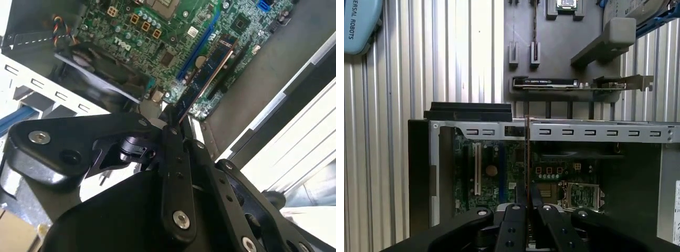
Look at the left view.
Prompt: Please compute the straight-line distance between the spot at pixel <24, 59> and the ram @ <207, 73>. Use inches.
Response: 7.0 inches

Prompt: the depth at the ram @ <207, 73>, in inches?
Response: 5.5 inches

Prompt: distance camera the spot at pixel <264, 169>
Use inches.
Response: 17.4 inches

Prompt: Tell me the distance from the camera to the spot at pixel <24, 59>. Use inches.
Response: 7.8 inches

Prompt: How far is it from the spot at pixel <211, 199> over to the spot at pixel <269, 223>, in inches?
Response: 1.1 inches

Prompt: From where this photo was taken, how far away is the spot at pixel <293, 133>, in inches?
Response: 15.7 inches

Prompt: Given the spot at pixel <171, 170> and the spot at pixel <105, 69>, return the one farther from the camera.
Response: The spot at pixel <105, 69>

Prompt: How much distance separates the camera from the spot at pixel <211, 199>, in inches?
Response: 3.2 inches

